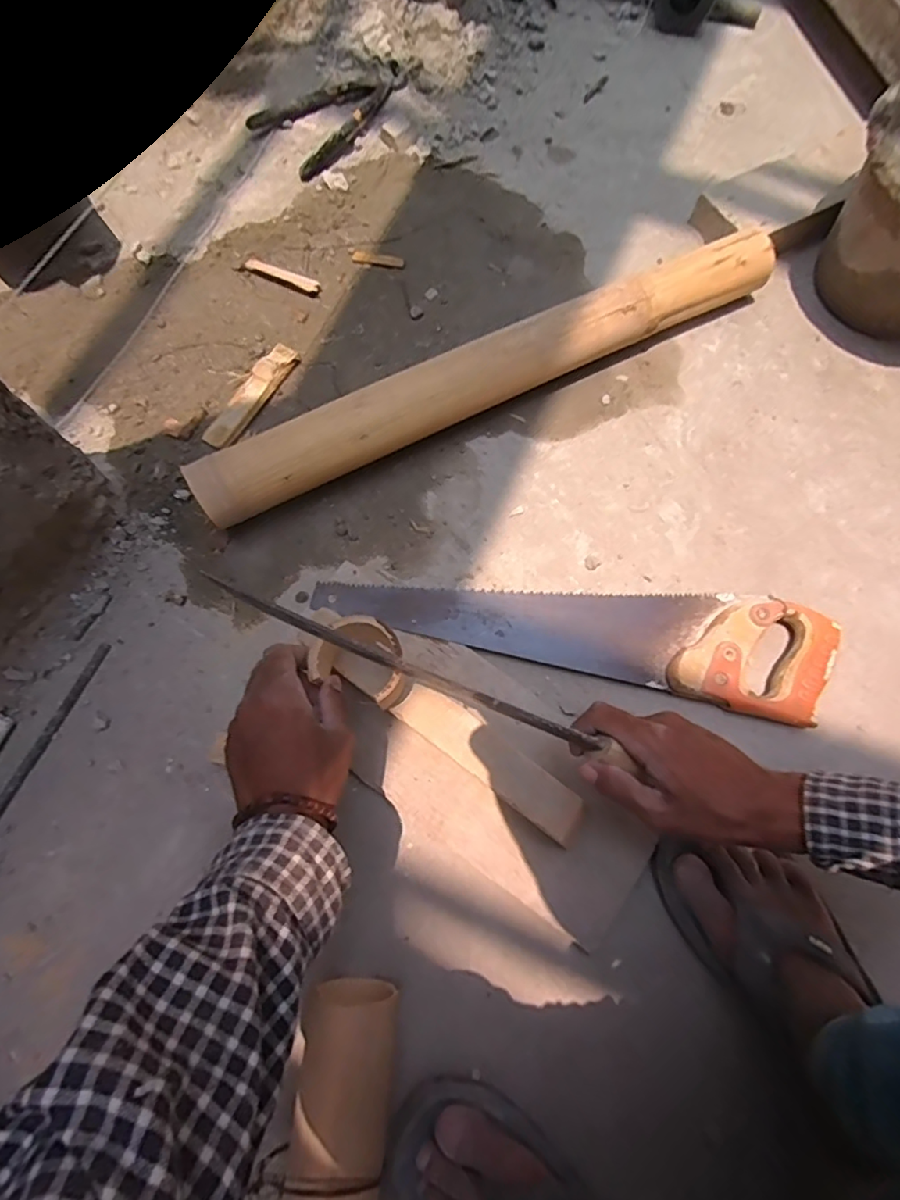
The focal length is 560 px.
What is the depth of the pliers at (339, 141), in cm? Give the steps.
Edges: (258, 134), (411, 66)
Real size across the view: about 22.2 cm
Size in the image = sqrt((411 - 258)^2 + (134 - 66)^2) = 167 px
Distance = focal length * real size / size in the image = 560 * 22.2 / 167 = 74.4 cm
